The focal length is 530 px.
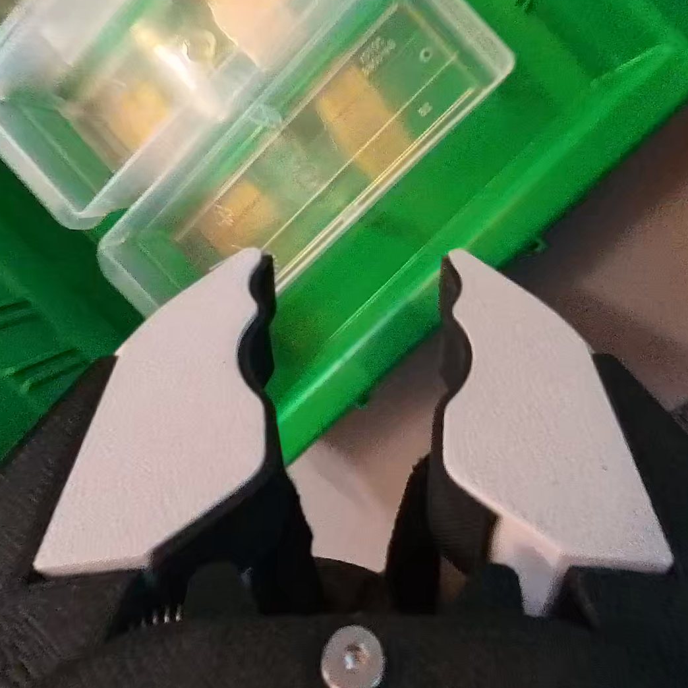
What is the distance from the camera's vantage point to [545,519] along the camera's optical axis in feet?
0.220

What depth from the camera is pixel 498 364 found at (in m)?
0.090

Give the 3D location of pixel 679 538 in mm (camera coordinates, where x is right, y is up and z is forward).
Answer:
(40, -23, 65)

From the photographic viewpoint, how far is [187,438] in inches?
3.11

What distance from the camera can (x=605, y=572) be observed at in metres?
0.062

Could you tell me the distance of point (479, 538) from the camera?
0.235ft

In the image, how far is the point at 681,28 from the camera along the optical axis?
0.123 metres

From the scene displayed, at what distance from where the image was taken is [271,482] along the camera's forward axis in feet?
0.242

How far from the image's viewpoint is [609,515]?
0.222ft

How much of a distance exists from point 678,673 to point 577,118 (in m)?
0.151

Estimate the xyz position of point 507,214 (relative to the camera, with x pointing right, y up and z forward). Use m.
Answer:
(0.047, 0.038, 0.148)

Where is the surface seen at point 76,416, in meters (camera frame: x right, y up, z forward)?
(-0.040, -0.010, 0.083)

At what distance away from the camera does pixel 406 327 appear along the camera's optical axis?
0.164m
